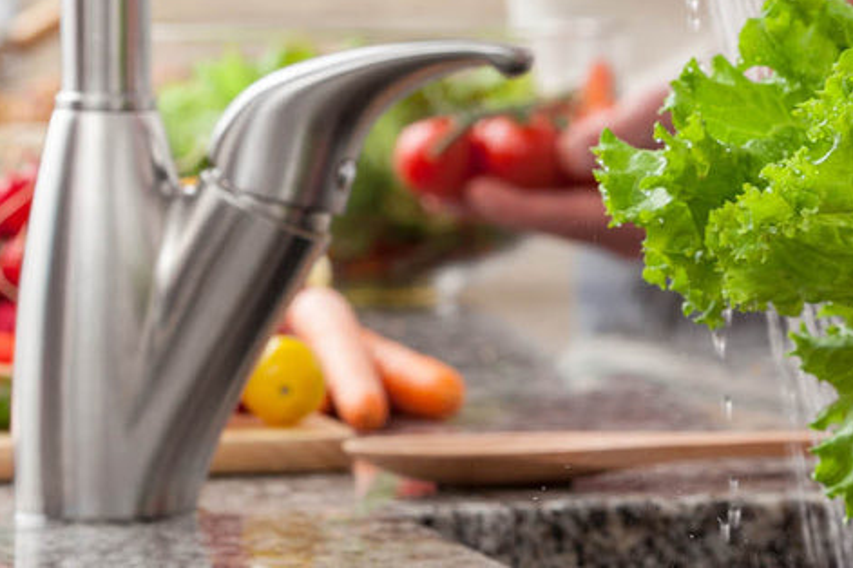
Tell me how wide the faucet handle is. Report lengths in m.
Approximately 0.05 metres.
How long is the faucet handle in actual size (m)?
Approximately 0.12 metres.
